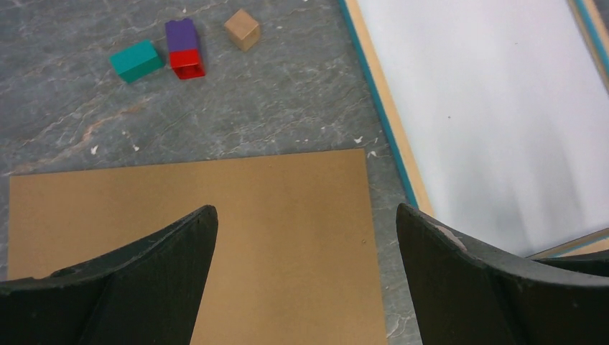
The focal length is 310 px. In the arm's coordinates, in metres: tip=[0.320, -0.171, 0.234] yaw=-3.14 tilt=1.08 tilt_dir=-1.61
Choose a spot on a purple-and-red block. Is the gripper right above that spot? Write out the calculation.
Purple-and-red block: at (180, 30)
Spot straight below the gripper: (291, 225)
Error right in the image ≈ -0.132 m
Error up in the image ≈ 0.221 m
Image right, in the arm's axes = (cos(yaw), sin(yaw)) = (cos(-3.14), sin(-3.14)) = (-1.000, -0.002)
Image up, in the arm's axes = (-sin(yaw), cos(yaw)) = (0.002, -1.000)
Move = error right × image right + error up × image up = -0.132 × (-1.000, -0.002) + 0.221 × (0.002, -1.000) = (0.132, -0.221) m
Target = tip + move = (0.320, -0.171) + (0.132, -0.221) = (0.452, -0.392) m
Distance to move = √(0.132² + (-0.221)²) = 0.257 m
Lined up (within 0.02 m)? 0.257 ≥ 0.02, so no
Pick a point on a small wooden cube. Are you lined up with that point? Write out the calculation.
Small wooden cube: at (242, 26)
Spot straight below the gripper: (291, 225)
Error right in the image ≈ -0.062 m
Error up in the image ≈ 0.231 m
Image right, in the arm's axes = (cos(yaw), sin(yaw)) = (cos(-3.14), sin(-3.14)) = (-1.000, -0.002)
Image up, in the arm's axes = (-sin(yaw), cos(yaw)) = (0.002, -1.000)
Move = error right × image right + error up × image up = -0.062 × (-1.000, -0.002) + 0.231 × (0.002, -1.000) = (0.062, -0.231) m
Target = tip + move = (0.320, -0.171) + (0.062, -0.231) = (0.382, -0.402) m
Distance to move = √(0.062² + (-0.231)²) = 0.239 m
Lined up (within 0.02 m)? 0.239 ≥ 0.02, so no
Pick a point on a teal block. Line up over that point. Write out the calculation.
Teal block: at (136, 61)
Spot straight below the gripper: (291, 225)
Error right in the image ≈ -0.182 m
Error up in the image ≈ 0.185 m
Image right, in the arm's axes = (cos(yaw), sin(yaw)) = (cos(-3.14), sin(-3.14)) = (-1.000, -0.002)
Image up, in the arm's axes = (-sin(yaw), cos(yaw)) = (0.002, -1.000)
Move = error right × image right + error up × image up = -0.182 × (-1.000, -0.002) + 0.185 × (0.002, -1.000) = (0.182, -0.185) m
Target = tip + move = (0.320, -0.171) + (0.182, -0.185) = (0.502, -0.356) m
Distance to move = √(0.182² + (-0.185)²) = 0.260 m
Already lined up (within 0.02 m)? 0.260 ≥ 0.02, so no
